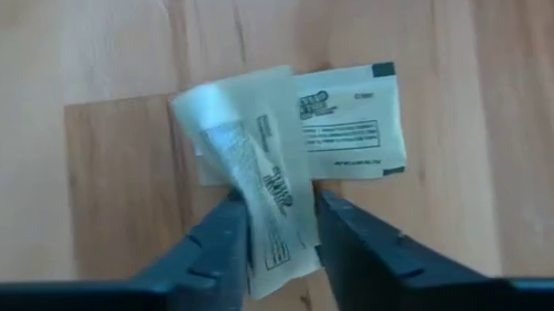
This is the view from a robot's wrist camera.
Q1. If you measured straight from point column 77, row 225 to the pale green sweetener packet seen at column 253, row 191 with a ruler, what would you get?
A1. approx 6.0 cm

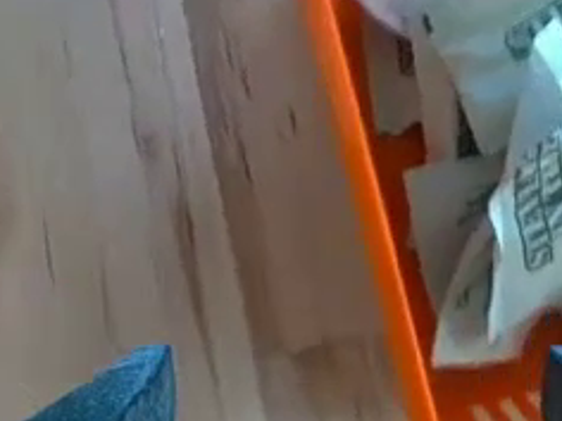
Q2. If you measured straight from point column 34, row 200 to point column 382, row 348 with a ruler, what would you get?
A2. approx 9.7 cm

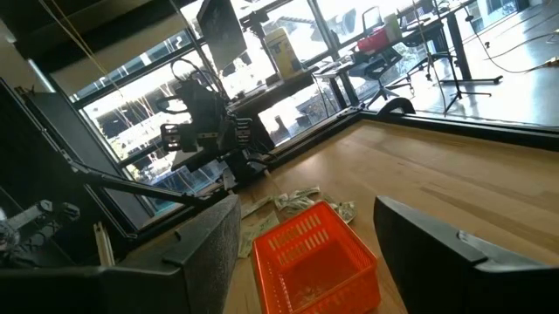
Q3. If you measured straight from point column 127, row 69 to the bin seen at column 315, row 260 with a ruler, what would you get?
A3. approx 328.2 cm

